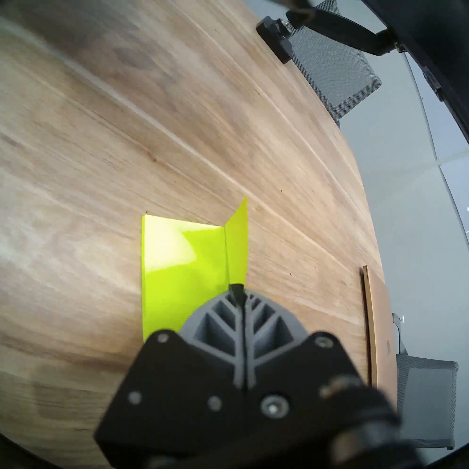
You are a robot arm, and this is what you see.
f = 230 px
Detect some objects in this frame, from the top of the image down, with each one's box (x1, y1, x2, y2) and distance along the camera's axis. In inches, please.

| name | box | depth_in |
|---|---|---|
| gray mesh chair | [288, 0, 381, 127] | 36.4 |
| gold laptop | [363, 266, 398, 410] | 15.5 |
| gray mesh chair | [393, 314, 458, 449] | 31.5 |

